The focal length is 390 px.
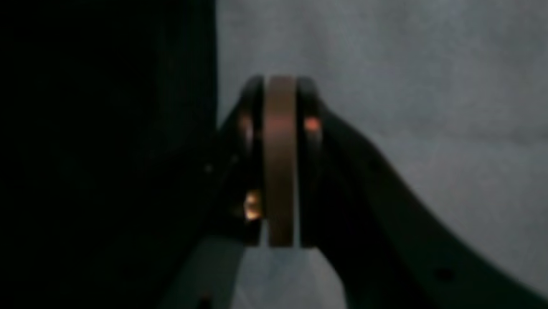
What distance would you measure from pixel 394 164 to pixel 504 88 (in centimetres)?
5.9

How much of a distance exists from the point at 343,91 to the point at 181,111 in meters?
0.076

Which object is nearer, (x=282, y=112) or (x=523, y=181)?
(x=282, y=112)

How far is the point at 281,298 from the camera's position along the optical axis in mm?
186

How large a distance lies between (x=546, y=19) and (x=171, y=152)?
0.180 metres

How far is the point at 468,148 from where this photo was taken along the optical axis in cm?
17.2

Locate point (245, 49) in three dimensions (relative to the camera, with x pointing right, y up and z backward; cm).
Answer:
(-1.4, 5.2, -19.1)

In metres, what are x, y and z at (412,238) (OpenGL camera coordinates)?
(0.022, -0.013, -0.064)

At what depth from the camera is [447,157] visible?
17.3 centimetres

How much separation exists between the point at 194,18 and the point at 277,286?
0.133 m

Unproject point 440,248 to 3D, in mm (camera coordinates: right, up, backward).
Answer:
(26, -15, -61)

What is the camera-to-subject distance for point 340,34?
0.183m

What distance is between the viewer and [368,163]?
0.082m

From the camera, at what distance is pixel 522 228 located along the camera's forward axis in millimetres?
167

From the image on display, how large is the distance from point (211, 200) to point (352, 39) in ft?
0.441

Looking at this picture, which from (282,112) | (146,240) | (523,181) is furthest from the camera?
(523,181)

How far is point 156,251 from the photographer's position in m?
0.063

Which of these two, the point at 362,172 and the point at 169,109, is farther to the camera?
the point at 169,109

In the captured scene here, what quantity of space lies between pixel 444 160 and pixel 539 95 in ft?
0.165

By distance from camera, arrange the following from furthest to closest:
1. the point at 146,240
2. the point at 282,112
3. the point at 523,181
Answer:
1. the point at 523,181
2. the point at 282,112
3. the point at 146,240

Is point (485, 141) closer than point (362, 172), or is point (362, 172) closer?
point (362, 172)

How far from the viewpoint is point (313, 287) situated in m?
0.184

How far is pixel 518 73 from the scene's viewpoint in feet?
0.551
